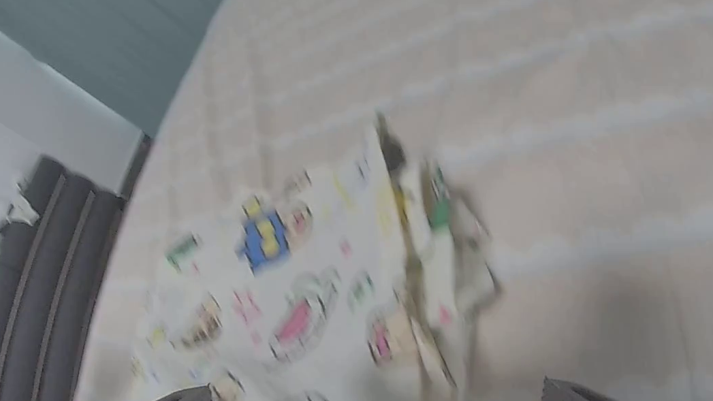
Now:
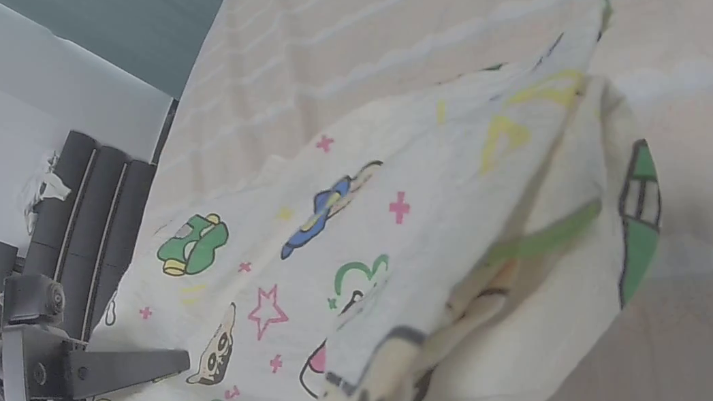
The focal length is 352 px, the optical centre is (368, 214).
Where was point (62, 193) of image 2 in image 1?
[30, 216]
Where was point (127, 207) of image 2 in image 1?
[92, 235]
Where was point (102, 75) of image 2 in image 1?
[77, 102]
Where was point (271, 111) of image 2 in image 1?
[238, 156]
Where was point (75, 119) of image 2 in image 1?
[46, 143]
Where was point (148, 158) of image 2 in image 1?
[116, 190]
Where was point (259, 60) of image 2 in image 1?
[230, 112]
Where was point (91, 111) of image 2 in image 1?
[63, 137]
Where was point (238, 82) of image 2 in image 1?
[211, 128]
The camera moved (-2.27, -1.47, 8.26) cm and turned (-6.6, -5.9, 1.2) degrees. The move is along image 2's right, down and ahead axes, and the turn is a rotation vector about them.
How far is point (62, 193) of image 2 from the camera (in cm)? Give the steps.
Match in image 1: (30, 216)
Lens distortion: too large to triangulate
Depth ~ 135.7 cm
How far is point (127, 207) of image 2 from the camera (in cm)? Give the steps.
Match in image 1: (92, 235)
Lens distortion: too large to triangulate
Depth ~ 161.9 cm
